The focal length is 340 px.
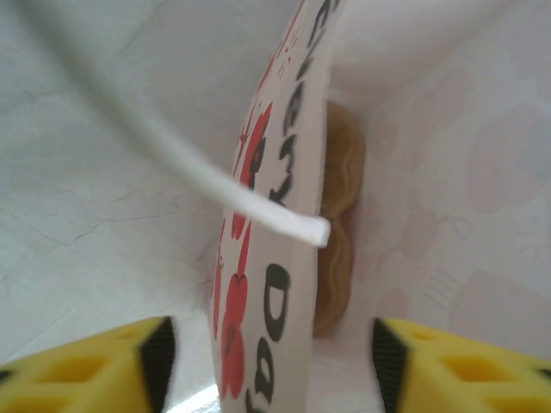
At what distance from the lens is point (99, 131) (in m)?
0.291

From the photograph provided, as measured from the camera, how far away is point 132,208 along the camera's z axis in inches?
11.44

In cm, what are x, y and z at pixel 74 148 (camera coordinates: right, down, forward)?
(-16.6, -5.0, 28.3)

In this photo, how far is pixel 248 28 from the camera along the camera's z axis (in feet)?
1.123

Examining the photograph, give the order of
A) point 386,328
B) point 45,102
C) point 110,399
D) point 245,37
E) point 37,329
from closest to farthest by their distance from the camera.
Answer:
point 110,399 < point 386,328 < point 37,329 < point 45,102 < point 245,37

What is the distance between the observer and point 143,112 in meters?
0.303

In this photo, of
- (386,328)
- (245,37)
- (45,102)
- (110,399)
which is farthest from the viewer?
(245,37)

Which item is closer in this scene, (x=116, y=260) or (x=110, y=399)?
(x=110, y=399)

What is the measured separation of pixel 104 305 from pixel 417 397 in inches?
10.60

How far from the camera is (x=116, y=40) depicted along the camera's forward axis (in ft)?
0.997

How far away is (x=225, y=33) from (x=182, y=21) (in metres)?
0.043

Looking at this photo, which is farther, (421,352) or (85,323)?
(85,323)

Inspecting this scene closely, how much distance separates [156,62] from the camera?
31.2cm

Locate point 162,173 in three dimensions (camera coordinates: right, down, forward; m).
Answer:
(-0.097, -0.031, 0.301)

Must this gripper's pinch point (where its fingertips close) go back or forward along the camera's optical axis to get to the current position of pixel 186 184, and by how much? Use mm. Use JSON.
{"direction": "forward", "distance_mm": 213}

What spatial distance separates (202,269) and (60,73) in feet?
0.686

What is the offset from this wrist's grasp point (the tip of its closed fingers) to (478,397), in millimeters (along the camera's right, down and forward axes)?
(35, -3, -36)

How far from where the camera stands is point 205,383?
290 mm

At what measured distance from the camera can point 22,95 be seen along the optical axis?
277mm

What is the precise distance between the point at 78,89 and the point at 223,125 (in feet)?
0.419

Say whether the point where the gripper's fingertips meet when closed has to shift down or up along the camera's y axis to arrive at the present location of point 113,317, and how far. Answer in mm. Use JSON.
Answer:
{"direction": "down", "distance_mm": 56}

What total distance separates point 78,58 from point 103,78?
26mm

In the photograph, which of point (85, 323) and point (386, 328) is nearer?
point (386, 328)

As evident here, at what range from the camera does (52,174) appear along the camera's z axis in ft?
0.906

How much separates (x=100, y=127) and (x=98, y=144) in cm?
1.5

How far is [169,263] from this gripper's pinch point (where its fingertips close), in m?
0.220

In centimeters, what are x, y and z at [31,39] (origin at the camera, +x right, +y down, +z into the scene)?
(-20.3, -14.3, 28.4)
